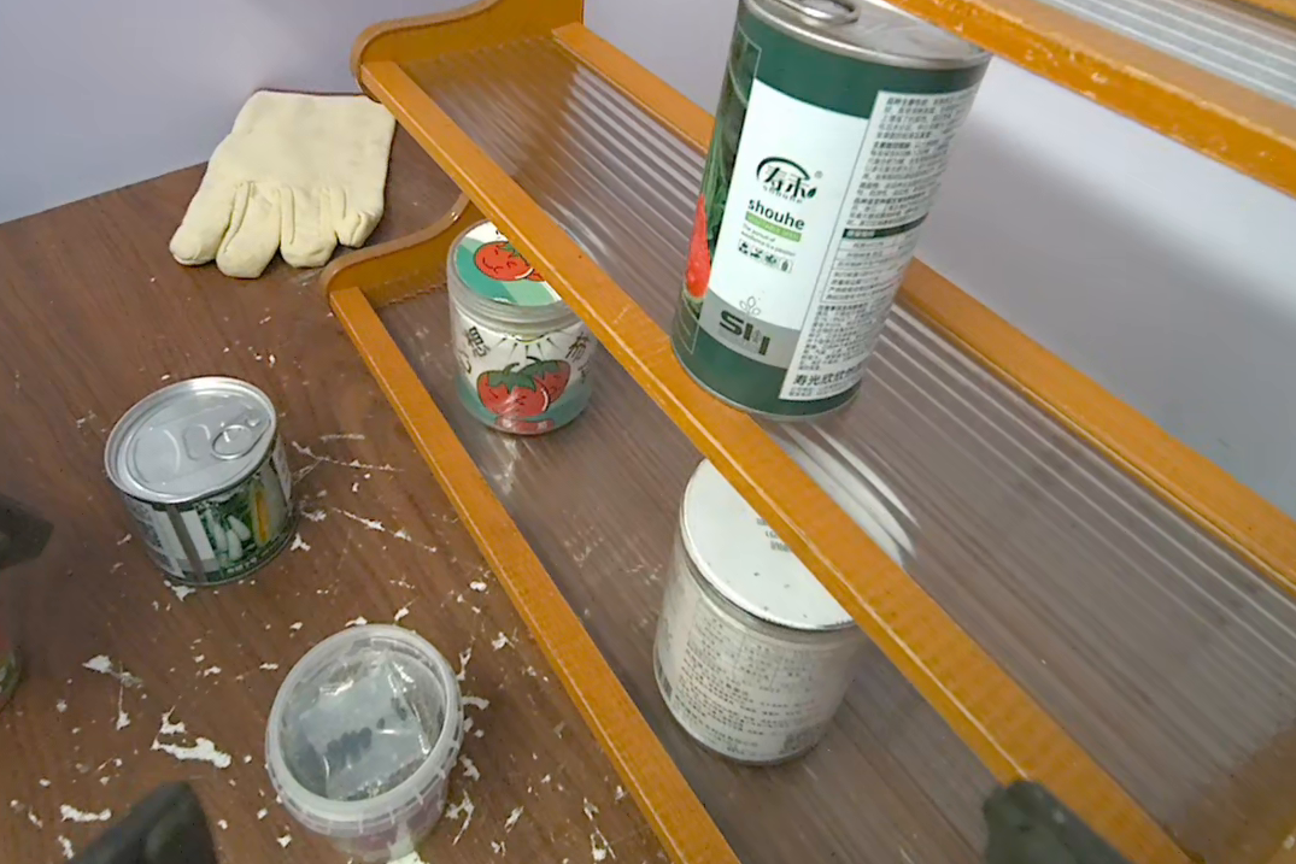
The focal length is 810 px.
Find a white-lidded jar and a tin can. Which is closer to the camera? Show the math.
White-lidded jar: at (363, 733), depth ≈ 29.8 cm
Tin can: at (845, 84), depth ≈ 21.1 cm
Comparison: 21.1 < 29.8
Closer to the camera: tin can
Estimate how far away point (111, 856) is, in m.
0.081
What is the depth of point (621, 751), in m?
0.338
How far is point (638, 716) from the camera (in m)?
0.349
